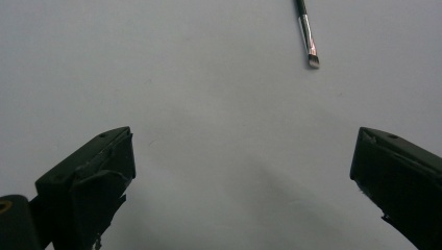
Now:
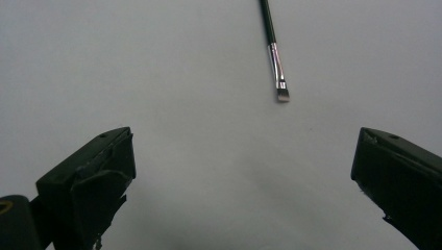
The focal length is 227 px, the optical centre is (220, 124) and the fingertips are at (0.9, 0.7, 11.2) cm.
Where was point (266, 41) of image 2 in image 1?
[296, 13]
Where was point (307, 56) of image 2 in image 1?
[337, 29]
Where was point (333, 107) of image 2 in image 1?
[362, 76]
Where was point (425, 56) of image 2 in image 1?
out of view
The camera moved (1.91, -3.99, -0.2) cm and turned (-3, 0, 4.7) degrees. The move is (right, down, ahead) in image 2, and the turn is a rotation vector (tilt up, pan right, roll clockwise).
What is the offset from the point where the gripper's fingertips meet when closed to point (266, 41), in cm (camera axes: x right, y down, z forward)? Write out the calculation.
In image 1: (296, 13)
Lens distortion: small
With the camera's turn undone = (296, 13) rotated by (3, 0, -4.7) degrees = (288, -8)
Disparity in y = -8 - 41 = -49 px
Pixels from centre = -8 - 124 = -132 px
Depth = (focal length * move down - pixels from centre * move ahead) / disparity = (227 * (-3.99) - (-132) * (-0.2)) / (-49) = (-905.73 - 26.4) / (-49) = -932.13 / (-49) = 19.0 cm
Right of the camera = (x - centre x) * depth / focal length = (266 - 220) * 19.0 / 227 = 3.9 cm
Down from the camera = (y - centre y) * depth / focal length = (41 - 124) * 19.0 / 227 = -6.9 cm
From the fingertips = (right, down, depth) - fingertips = (3.9, -6.9, 19.0) - (0.9, 0.7, 11.2) = (3.0, -7.6, 7.8) cm
Between the fingers? no
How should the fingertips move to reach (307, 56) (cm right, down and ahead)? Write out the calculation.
In image 1: (337, 29)
Lens distortion: small
With the camera's turn undone = (337, 29) rotated by (3, 0, -4.7) degrees = (331, 5)
Disparity in y = 5 - 56 = -51 px
Pixels from centre = 5 - 124 = -119 px
Depth = (focal length * move down - pixels from centre * move ahead) / disparity = (227 * (-3.99) - (-119) * (-0.2)) / (-51) = (-905.73 - 23.8) / (-51) = -929.53 / (-51) = 18.2 cm
Right of the camera = (x - centre x) * depth / focal length = (307 - 220) * 18.2 / 227 = 7.0 cm
Down from the camera = (y - centre y) * depth / focal length = (56 - 124) * 18.2 / 227 = -5.5 cm
From the fingertips = (right, down, depth) - fingertips = (7.0, -5.5, 18.2) - (0.9, 0.7, 11.2) = (6.1, -6.2, 7.0) cm
Between the fingers? no
